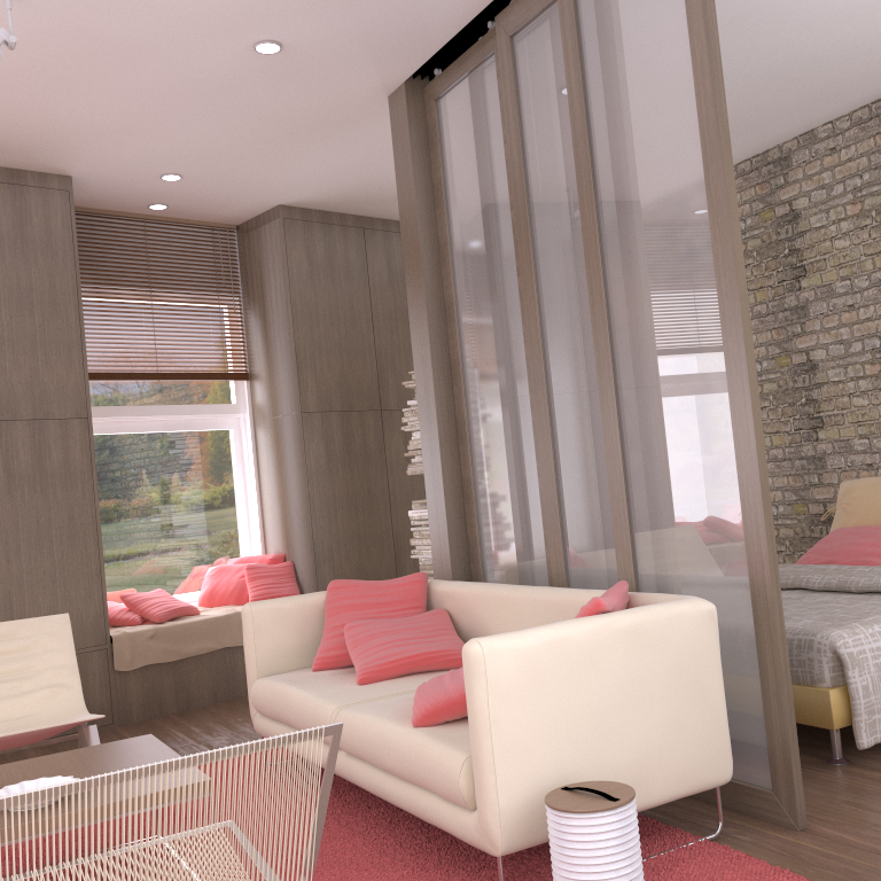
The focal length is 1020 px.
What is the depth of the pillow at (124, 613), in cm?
639.8
